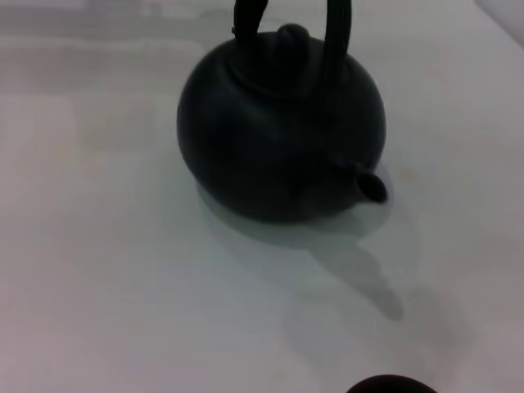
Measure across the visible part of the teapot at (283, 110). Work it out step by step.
True size ≈ 12.2 cm
Edges: (177, 112), (383, 110)
Apparent size = √((383 - 177)² + (112 - 110)²) = 206 px
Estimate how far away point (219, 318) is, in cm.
27.0
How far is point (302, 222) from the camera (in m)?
0.33
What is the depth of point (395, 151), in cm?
38.5
